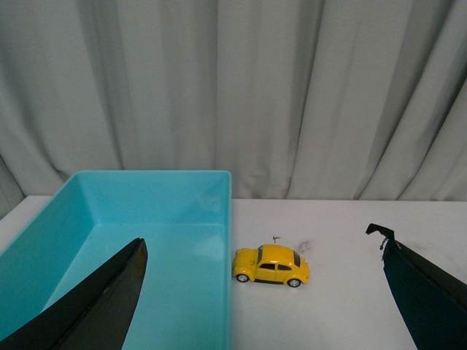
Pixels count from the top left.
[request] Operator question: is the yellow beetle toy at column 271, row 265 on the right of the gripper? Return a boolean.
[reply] True
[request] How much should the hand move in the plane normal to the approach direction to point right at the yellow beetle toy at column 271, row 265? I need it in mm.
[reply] Right 42 millimetres, down 219 millimetres
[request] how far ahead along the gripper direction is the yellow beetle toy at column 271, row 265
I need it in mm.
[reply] 196 millimetres
